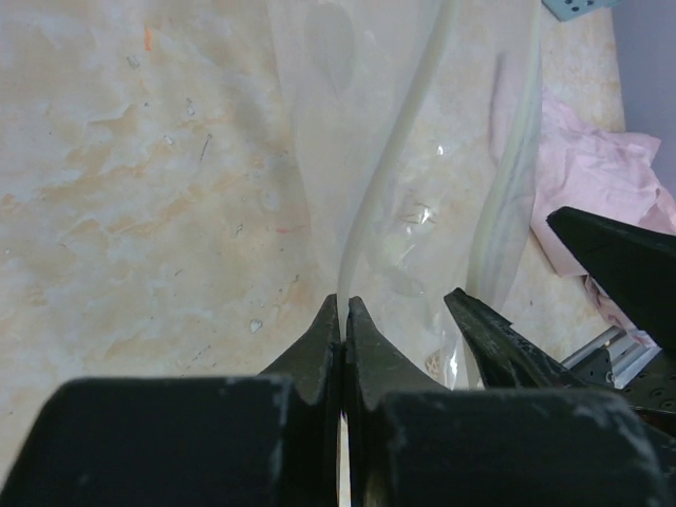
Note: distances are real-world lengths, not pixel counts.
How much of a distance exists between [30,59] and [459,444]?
10.85 inches

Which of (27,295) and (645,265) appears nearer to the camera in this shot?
(645,265)

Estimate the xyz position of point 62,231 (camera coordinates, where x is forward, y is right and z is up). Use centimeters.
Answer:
(21.9, -15.1, 1.2)

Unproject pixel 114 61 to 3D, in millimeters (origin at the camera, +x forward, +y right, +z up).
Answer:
(234, -131, 110)

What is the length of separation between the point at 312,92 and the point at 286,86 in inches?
0.77

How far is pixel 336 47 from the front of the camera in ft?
1.023

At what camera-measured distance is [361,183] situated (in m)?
0.322

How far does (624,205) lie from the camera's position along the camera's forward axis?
0.431 meters

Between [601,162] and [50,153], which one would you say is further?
[601,162]

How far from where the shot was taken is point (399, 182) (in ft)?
1.134

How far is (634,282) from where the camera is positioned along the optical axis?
177mm

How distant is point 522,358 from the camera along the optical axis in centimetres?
14.4

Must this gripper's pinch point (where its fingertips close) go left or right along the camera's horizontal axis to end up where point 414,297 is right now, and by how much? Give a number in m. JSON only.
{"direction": "right", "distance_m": 0.060}

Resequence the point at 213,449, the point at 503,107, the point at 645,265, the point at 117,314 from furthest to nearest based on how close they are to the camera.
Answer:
the point at 503,107
the point at 117,314
the point at 645,265
the point at 213,449

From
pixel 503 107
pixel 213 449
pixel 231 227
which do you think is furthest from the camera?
pixel 503 107

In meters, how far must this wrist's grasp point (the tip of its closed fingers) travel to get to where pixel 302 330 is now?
0.156

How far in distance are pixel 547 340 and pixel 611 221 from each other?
0.333 meters

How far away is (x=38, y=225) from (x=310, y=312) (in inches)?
6.74

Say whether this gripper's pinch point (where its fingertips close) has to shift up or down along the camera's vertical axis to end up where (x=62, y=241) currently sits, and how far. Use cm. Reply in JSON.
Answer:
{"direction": "up", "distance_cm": 2.6}

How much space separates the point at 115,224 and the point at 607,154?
48.6cm

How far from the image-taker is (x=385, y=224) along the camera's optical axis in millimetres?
333

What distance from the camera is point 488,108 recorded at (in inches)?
16.50

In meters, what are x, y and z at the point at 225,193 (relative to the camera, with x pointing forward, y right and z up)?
(0.268, -0.077, 0.039)

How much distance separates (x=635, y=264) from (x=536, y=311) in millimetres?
304

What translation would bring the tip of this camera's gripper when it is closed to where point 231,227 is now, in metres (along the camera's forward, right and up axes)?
(0.121, -0.074, 0.037)

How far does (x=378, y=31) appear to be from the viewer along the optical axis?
1.111 feet

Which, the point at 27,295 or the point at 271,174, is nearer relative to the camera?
the point at 27,295
